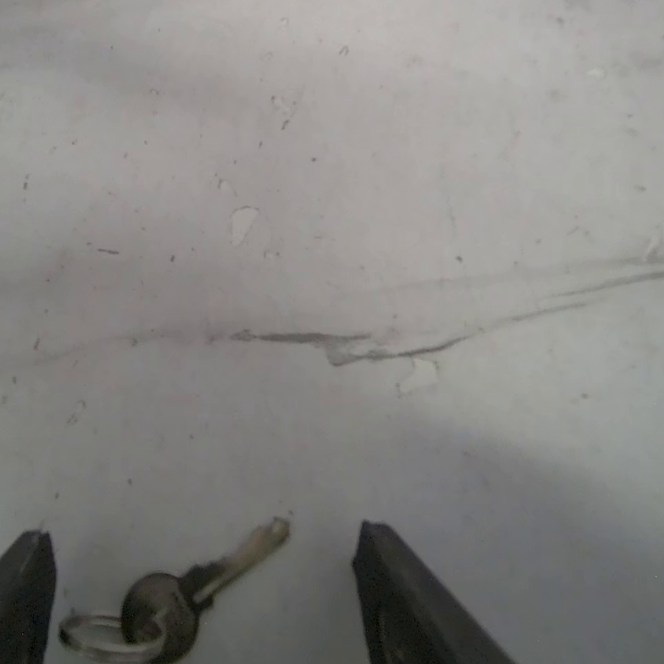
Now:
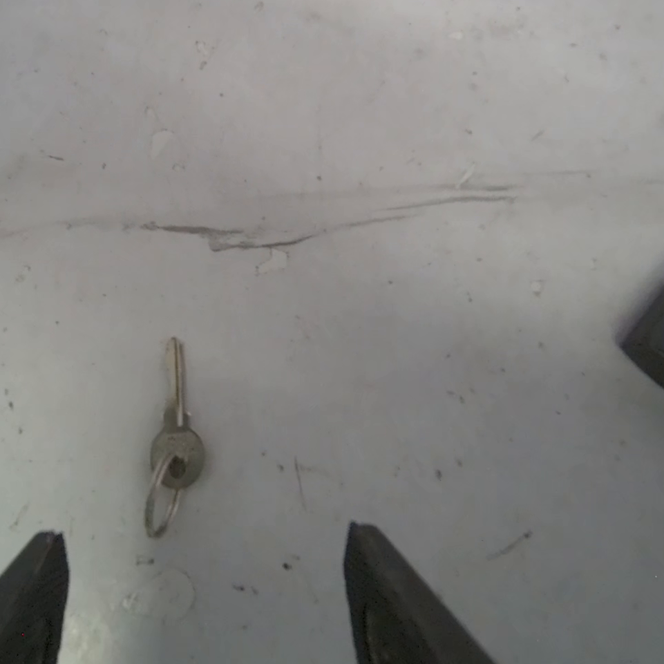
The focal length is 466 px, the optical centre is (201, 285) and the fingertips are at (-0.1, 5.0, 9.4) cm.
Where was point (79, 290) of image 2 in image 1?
[156, 431]
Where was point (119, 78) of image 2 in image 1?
[181, 146]
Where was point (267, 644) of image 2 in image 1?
out of view
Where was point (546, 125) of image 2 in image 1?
out of view
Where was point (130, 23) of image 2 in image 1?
[186, 80]
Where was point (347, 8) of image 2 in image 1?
[454, 48]
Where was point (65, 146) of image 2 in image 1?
[119, 235]
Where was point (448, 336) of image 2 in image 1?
out of view
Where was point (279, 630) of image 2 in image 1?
out of view
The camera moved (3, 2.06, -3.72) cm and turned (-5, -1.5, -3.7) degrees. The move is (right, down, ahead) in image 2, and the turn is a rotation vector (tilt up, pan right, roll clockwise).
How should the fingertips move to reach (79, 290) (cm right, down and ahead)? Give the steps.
In image 1: (156, 431)
Lens distortion: small
Without the rotation = (156, 431) rotated by (5, 1.5, 3.7) degrees = (161, 384)
Disparity in y = 384 − 290 = 94 px
Pixels from centre = 384 − 285 = 99 px
Depth = (focal length × move down − pixels from centre × move ahead) / disparity = (466 × 2.06 − 99 × (-3.72)) / 94 = (959.96 − (-368.28)) / 94 = 1328.24 / 94 = 14.1 cm
Right of the camera = (x − centre x) × depth / focal length = (79 − 201) × 14.1 / 466 = -3.7 cm
Down from the camera = (y − centre y) × depth / focal length = (290 − 285) × 14.1 / 466 = 0.2 cm
From the fingertips = (right, down, depth) − fingertips = (-3.7, 0.2, 14.1) − (-0.1, 5.0, 9.4) = (-3.6, -4.8, 4.7) cm
Between the fingers? no
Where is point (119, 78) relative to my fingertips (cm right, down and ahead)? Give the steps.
In image 1: (181, 146)
Lens distortion: small
Without the rotation = (181, 146) rotated by (5, 1.5, 3.7) degrees = (203, 100)
Disparity in x = 203 − 119 = 84 px
Pixels from centre = 203 − 201 = 2 px
Depth = (focal length × move right − pixels from centre × move ahead) / disparity = (466 × 3 − 2 × (-3.72)) / 84 = (1398 − (-7.44)) / 84 = 1405.44 / 84 = 16.7 cm
Right of the camera ≈ -2.9 cm
Down from the camera ≈ -7.0 cm
From the fingertips = (right, down, depth) − fingertips = (-2.9, -7.0, 16.7) − (-0.1, 5.0, 9.4) = (-2.8, -12.0, 7.3) cm
Between the fingers? no
